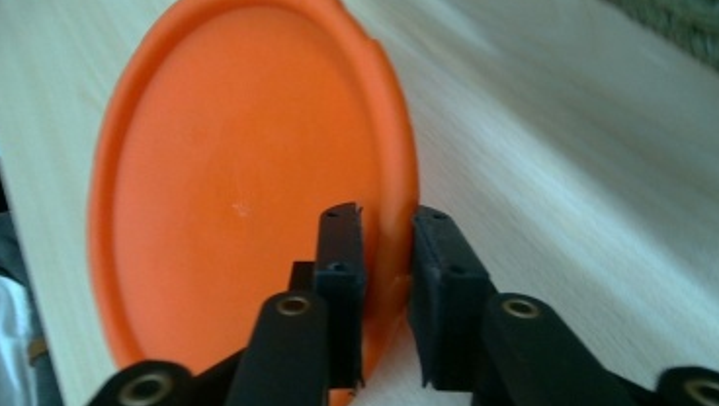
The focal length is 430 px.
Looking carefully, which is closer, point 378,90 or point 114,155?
point 378,90

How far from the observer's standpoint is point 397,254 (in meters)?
0.09

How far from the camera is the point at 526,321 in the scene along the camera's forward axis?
64mm

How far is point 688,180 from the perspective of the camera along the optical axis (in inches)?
4.38

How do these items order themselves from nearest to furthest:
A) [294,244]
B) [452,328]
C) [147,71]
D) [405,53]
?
[452,328]
[294,244]
[405,53]
[147,71]

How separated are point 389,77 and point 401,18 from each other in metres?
0.07

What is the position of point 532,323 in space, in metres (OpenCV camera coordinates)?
(0.026, 0.018, 0.064)

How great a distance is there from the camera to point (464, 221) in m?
0.13

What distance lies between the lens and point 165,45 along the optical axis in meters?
0.17

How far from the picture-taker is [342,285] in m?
0.07

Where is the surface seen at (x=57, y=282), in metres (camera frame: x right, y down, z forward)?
(-0.143, 0.037, 0.192)

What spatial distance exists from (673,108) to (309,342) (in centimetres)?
11.6

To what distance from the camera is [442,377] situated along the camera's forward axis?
2.92 inches

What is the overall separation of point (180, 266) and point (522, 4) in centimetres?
15.0

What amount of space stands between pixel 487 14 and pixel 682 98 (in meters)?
0.06

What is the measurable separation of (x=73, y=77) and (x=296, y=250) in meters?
0.20

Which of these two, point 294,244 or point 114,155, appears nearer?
point 294,244

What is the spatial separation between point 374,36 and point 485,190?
0.239 ft

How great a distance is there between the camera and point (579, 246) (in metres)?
0.12

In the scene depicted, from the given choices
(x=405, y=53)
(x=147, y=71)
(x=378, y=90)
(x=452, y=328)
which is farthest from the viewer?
(x=147, y=71)

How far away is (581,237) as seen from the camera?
11.7 centimetres

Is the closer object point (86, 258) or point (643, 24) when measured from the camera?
point (643, 24)

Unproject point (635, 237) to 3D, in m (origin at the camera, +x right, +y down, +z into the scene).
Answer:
(0.071, 0.009, 0.112)
